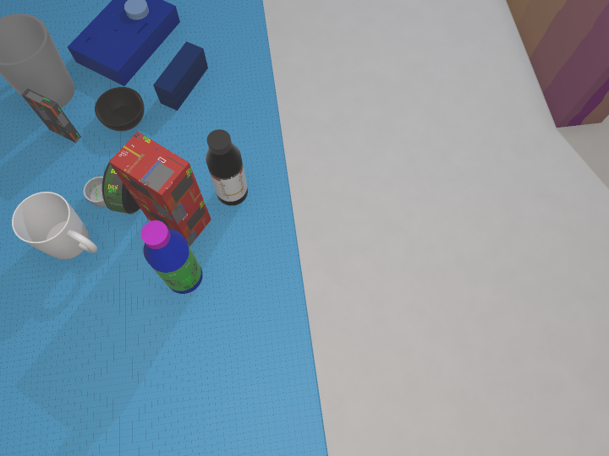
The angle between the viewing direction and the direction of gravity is 23°.
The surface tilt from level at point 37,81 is 85°.
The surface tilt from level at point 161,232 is 1°.
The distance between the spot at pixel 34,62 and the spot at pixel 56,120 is 83 mm.
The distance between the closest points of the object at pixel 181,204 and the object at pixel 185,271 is 19 mm.
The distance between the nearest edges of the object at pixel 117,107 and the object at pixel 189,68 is 24 mm.
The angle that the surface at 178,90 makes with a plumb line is 1°.
